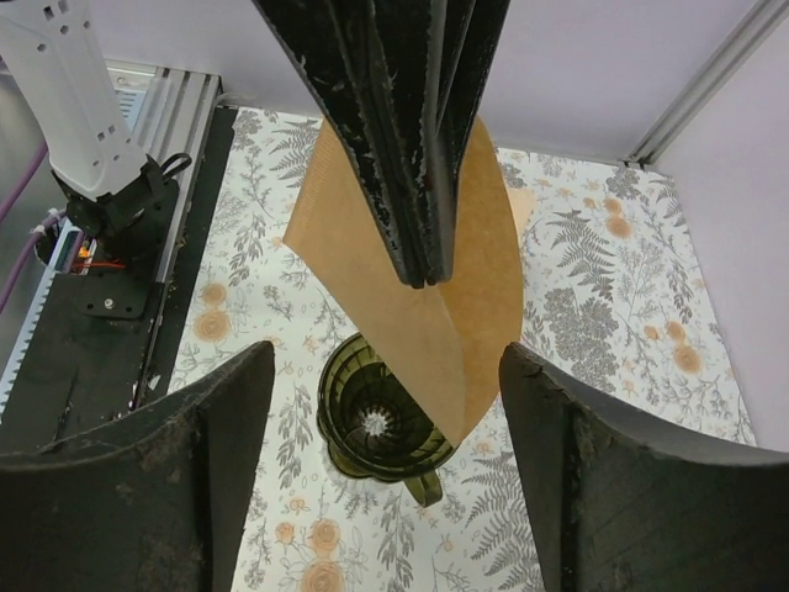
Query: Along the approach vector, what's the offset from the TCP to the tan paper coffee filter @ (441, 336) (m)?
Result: Close to 0.007 m.
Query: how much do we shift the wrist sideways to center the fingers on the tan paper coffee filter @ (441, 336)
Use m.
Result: It's 0.018 m right.
